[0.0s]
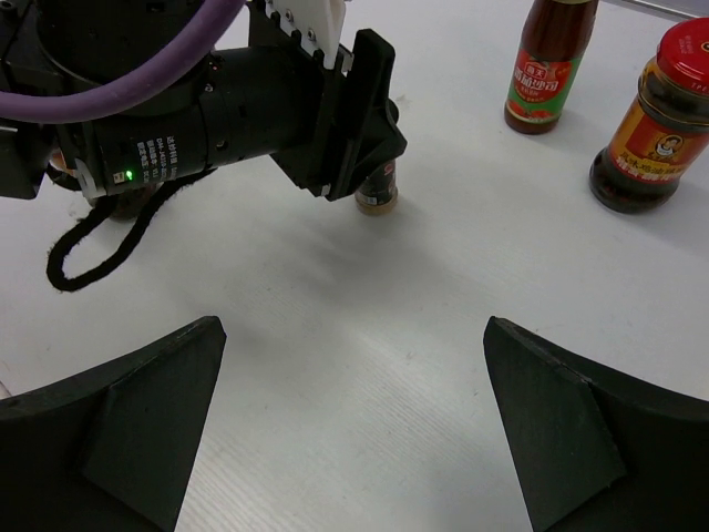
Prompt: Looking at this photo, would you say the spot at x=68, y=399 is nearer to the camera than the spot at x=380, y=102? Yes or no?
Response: Yes

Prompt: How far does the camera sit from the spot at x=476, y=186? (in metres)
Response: Depth: 0.394 metres.

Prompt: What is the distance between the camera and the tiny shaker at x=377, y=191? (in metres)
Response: Around 0.356 metres.

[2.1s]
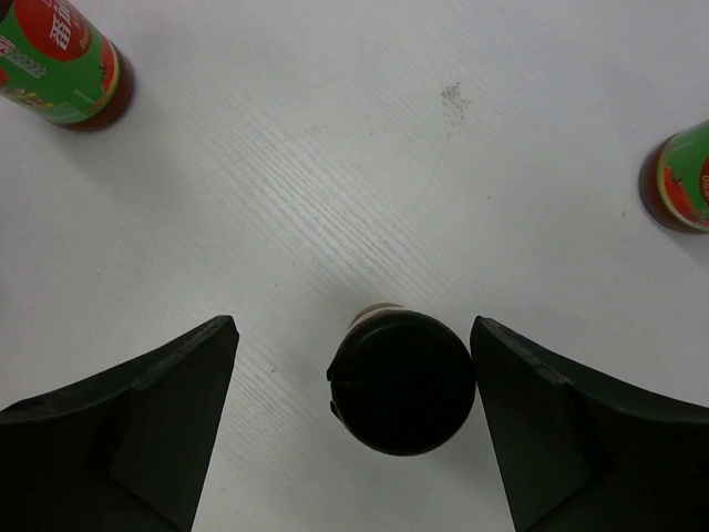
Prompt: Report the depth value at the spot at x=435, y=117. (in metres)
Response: It's 0.230 metres away.

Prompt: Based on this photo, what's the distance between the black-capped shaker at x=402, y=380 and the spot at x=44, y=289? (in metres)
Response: They're about 0.208 metres apart.

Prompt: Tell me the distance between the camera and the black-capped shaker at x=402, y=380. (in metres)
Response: The depth is 0.119 metres.

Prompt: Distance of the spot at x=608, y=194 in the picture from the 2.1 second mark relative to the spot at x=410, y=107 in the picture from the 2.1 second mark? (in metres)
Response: Looks like 0.113 metres.

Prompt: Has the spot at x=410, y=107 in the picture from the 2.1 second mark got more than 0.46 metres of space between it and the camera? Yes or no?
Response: No

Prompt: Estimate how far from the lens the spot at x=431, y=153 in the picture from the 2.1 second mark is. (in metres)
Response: The spot at x=431, y=153 in the picture from the 2.1 second mark sits about 0.229 metres away.

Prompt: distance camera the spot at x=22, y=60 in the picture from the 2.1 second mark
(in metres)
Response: Its depth is about 0.168 metres.

